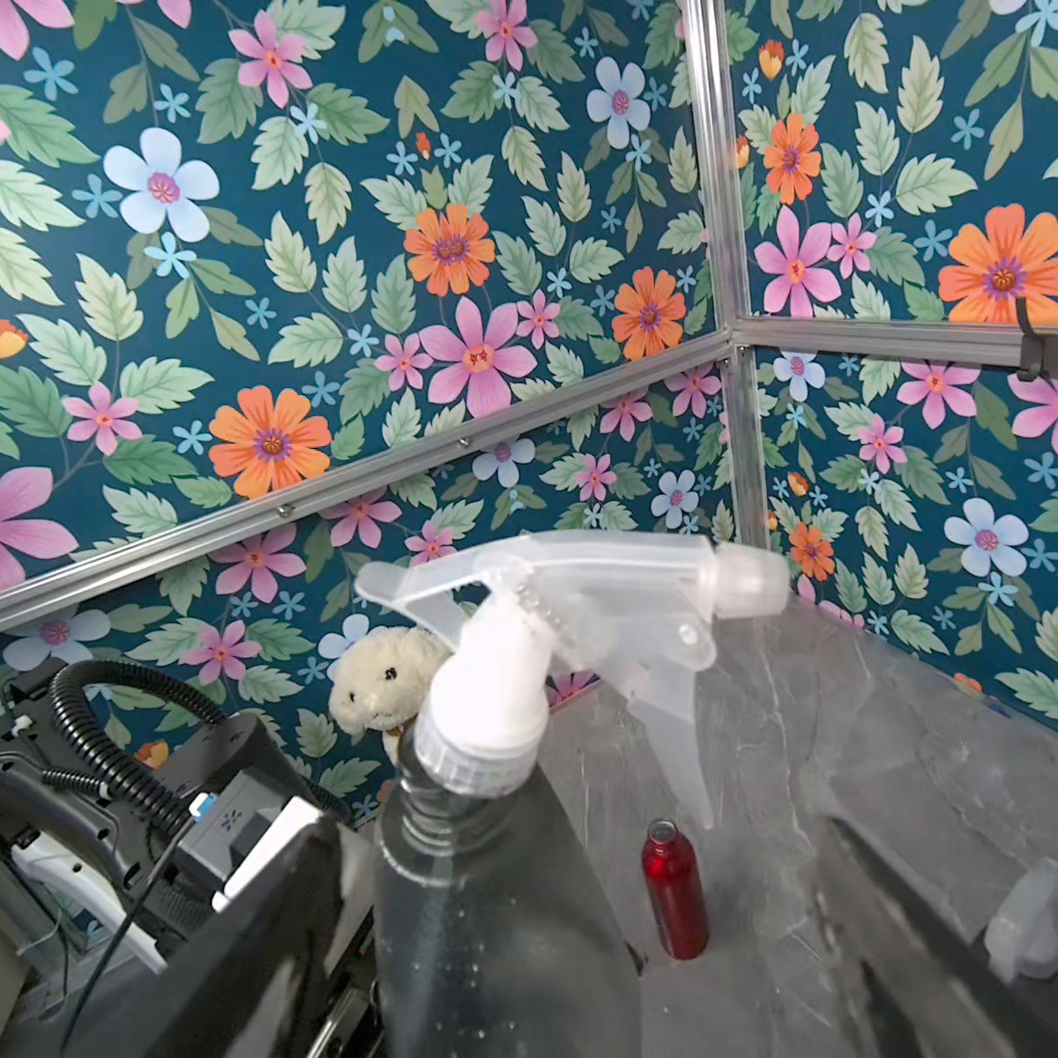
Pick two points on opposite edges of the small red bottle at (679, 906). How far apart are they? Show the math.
True span ≈ 12.4 cm
Edges: (659, 819), (691, 958)
Span in pixels = √((691 − 659)² + (958 − 819)²) = 143 px
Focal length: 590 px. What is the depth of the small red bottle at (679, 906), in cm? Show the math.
Depth = focal length × true span / span in pixels = 590 × 12.4 / 143 = 51.2 cm
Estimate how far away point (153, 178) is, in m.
0.545
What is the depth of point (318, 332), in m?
0.635
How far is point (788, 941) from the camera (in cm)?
52.5
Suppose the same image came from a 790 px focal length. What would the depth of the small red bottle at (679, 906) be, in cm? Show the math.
Depth = focal length × true span / span in pixels = 790 × 12.4 / 143 = 68.5 cm
